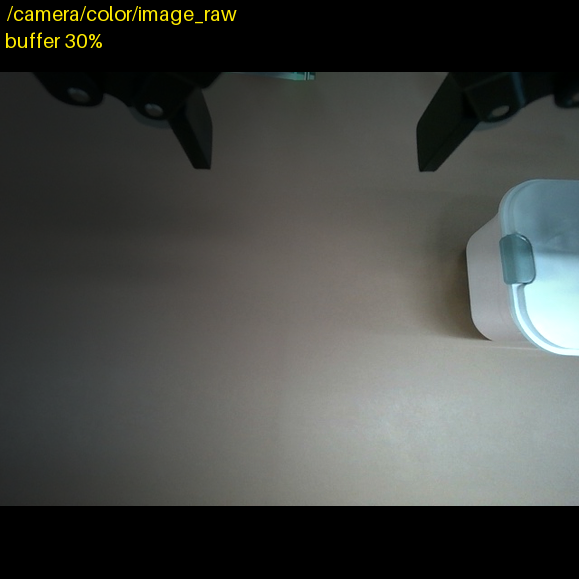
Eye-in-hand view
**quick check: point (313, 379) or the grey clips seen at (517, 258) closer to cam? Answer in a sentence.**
Between the grey clips seen at (517, 258) and point (313, 379), the nearer to the camera turns out to be the grey clips seen at (517, 258).

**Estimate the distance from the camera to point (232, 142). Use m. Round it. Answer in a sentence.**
Point (232, 142) appears at a camera distance of 0.63 m.

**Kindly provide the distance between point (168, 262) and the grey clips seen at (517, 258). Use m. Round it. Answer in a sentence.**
The straight-line distance between point (168, 262) and the grey clips seen at (517, 258) is 0.50 m.

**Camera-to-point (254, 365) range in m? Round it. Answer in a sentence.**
Along the camera's viewing axis, point (254, 365) is 0.54 m out.

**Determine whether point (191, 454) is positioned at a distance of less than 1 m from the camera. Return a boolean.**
True

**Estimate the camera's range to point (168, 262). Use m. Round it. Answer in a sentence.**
Point (168, 262) is at a depth of 0.57 m.

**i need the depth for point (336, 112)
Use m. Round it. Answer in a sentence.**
The estimated depth of point (336, 112) from the camera is 0.66 m.

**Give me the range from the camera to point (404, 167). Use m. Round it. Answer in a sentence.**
The picture puts point (404, 167) at a depth of 0.64 m.

